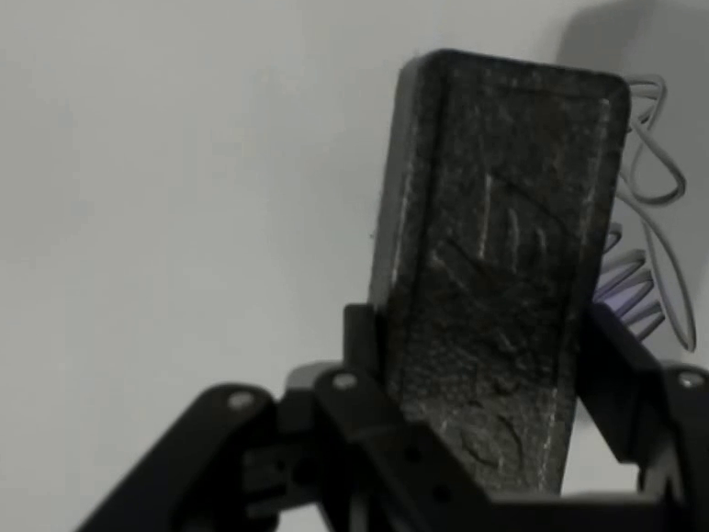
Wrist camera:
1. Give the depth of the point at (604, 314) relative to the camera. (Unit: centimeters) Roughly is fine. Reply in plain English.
From the viewpoint of this photo, the point at (604, 314) is 15cm away.
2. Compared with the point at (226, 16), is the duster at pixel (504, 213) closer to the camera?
yes
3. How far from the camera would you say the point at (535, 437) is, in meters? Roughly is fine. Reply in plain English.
The point at (535, 437) appears at a camera distance of 0.16m.
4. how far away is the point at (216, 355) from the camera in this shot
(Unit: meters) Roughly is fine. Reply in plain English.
The distance between the lens and the point at (216, 355) is 0.29m.
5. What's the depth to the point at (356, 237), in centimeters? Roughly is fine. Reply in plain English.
From where the picture was taken, the point at (356, 237) is about 27cm away.
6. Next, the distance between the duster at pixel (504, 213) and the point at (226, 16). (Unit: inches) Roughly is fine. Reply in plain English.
The straight-line distance between the duster at pixel (504, 213) and the point at (226, 16) is 6in.
